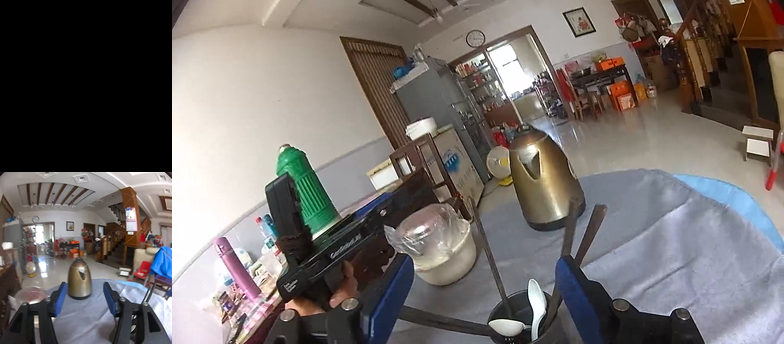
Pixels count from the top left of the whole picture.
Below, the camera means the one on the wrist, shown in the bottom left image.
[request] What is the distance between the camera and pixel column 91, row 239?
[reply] approximately 5.388 meters
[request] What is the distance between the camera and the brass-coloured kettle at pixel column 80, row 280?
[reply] approximately 0.420 meters
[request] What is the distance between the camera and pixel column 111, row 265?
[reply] approximately 2.801 meters
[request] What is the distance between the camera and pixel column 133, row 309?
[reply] approximately 0.059 meters
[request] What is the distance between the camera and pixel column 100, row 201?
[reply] approximately 3.374 meters
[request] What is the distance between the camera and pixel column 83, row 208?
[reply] approximately 4.323 meters
